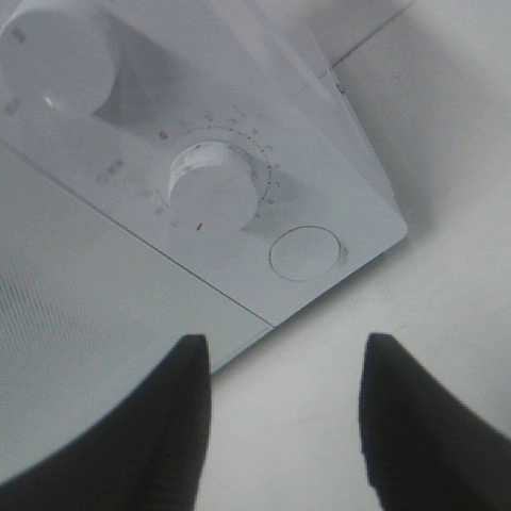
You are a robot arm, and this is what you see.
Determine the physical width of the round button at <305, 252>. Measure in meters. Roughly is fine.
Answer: about 0.04 meters
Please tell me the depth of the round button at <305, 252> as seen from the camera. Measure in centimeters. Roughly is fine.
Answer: about 26 centimeters
